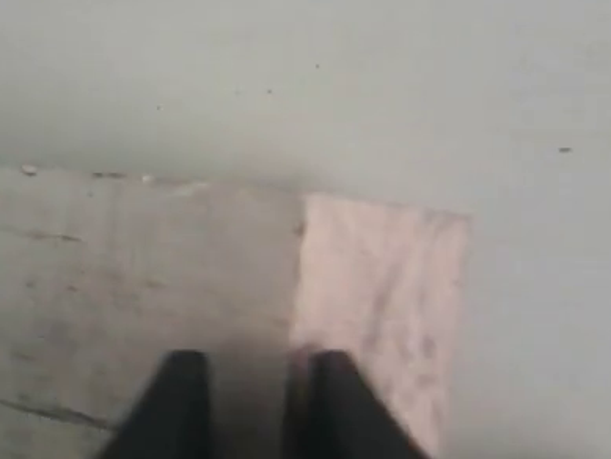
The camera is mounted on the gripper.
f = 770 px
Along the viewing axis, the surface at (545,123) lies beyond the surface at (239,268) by 8.1 cm.
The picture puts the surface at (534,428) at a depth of 20.5 cm.
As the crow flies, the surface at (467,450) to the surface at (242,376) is 10.9 cm.
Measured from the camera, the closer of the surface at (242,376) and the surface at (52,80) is the surface at (242,376).
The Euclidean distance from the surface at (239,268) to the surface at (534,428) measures 11.8 cm.
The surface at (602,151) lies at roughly 19.8 cm from the camera.
